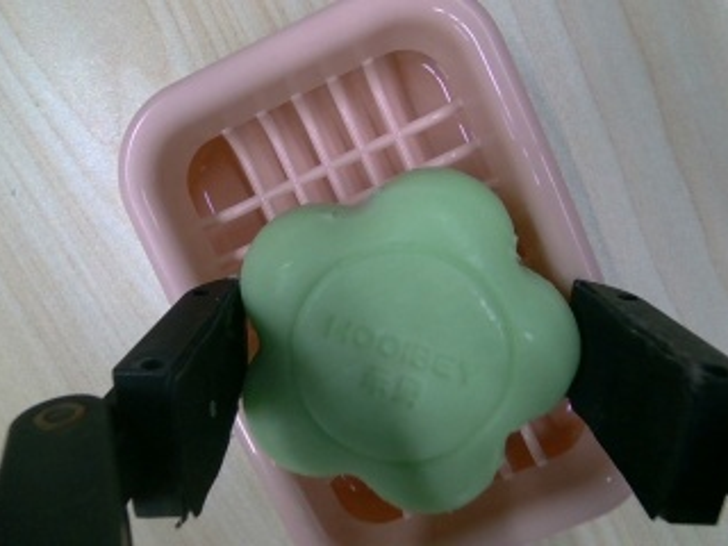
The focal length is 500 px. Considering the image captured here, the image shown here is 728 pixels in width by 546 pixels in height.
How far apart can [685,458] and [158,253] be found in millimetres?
99

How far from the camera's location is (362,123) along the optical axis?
120mm

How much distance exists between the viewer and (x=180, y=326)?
2.82 inches

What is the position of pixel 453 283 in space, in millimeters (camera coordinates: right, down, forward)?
(13, 1, 70)

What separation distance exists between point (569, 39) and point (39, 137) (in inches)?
5.69

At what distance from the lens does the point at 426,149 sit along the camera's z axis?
0.399 feet

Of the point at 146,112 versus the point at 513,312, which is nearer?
the point at 513,312

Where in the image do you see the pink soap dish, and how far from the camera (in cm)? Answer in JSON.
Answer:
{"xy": [174, 137], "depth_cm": 10.3}

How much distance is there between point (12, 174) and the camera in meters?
0.137

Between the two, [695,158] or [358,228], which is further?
[695,158]

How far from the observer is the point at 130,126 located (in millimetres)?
102

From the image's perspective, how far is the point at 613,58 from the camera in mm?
126

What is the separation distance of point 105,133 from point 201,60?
0.110ft

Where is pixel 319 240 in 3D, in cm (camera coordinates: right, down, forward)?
(-0.7, -0.5, 7.4)

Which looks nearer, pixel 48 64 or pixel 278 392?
pixel 278 392

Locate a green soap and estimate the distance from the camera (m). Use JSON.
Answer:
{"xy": [410, 342], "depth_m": 0.072}

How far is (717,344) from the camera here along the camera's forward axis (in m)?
0.134

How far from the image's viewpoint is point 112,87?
133 millimetres
